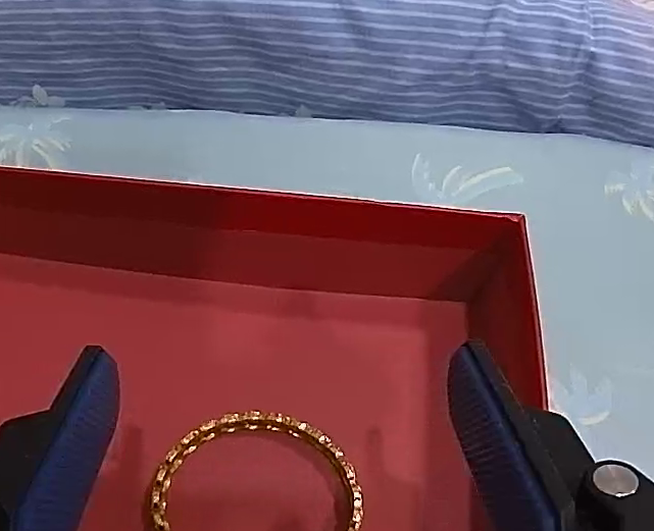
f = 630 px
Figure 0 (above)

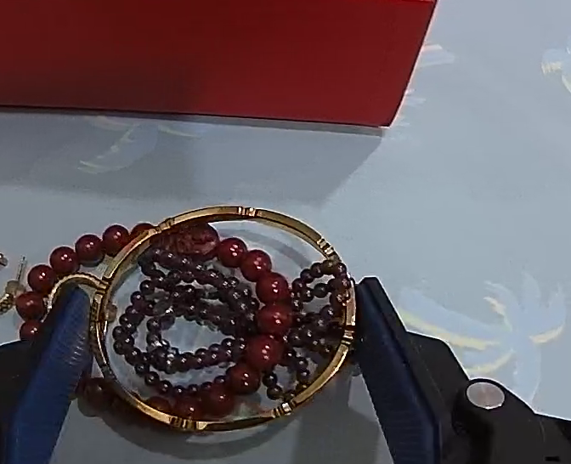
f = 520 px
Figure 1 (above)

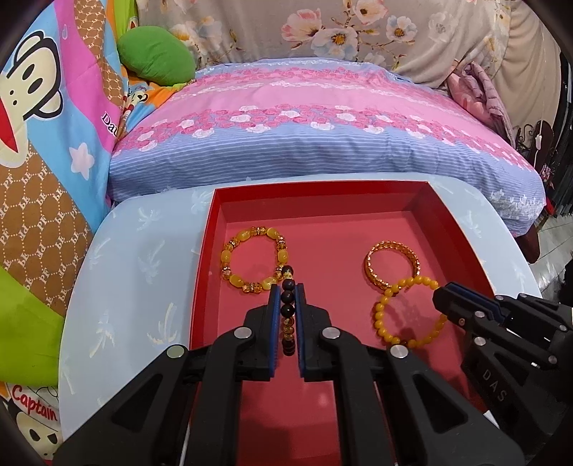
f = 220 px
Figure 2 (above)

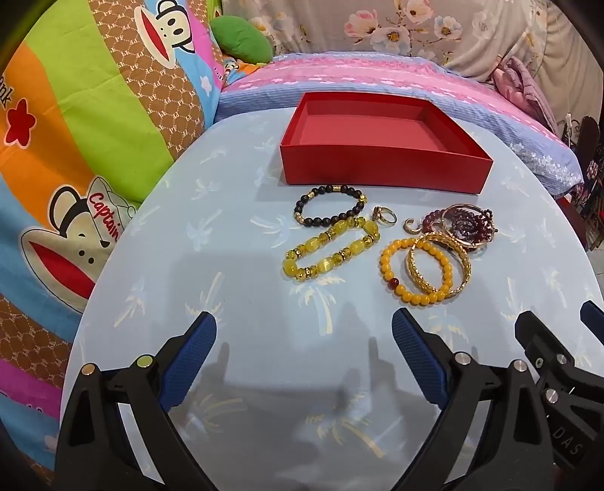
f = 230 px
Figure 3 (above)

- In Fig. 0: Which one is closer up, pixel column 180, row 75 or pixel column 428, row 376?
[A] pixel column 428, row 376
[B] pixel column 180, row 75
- [A]
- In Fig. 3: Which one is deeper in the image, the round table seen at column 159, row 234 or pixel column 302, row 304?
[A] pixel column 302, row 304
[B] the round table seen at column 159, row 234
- [B]
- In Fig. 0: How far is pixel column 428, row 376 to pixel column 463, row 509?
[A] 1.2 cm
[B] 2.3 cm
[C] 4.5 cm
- [C]
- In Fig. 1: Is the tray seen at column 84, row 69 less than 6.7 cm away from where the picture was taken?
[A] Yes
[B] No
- [B]
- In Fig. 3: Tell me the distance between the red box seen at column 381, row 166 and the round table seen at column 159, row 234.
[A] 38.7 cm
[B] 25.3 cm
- [B]
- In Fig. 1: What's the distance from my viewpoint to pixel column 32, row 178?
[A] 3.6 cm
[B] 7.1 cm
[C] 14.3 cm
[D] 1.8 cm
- [C]
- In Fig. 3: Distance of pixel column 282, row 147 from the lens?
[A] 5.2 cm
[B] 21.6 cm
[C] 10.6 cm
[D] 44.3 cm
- [B]
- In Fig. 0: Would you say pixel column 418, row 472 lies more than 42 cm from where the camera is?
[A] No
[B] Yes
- [A]
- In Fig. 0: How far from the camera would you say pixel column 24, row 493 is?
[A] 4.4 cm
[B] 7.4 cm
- [B]
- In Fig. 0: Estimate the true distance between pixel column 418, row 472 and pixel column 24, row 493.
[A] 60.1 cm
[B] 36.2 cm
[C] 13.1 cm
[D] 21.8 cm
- [C]
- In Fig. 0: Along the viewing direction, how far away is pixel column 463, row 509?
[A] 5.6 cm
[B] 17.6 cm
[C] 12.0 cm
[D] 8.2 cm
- [B]
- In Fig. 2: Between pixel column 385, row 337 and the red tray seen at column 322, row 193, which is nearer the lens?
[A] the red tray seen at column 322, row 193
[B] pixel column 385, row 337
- [B]
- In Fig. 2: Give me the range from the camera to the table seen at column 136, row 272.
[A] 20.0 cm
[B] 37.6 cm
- [A]
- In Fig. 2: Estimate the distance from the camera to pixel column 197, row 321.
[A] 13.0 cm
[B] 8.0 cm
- [A]
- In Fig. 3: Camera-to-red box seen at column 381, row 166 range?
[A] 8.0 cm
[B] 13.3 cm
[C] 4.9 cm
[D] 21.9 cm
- [D]
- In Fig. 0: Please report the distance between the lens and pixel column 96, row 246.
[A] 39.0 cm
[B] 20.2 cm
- [B]
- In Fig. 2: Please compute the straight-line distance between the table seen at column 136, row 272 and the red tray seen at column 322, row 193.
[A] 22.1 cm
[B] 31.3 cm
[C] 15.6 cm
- [A]
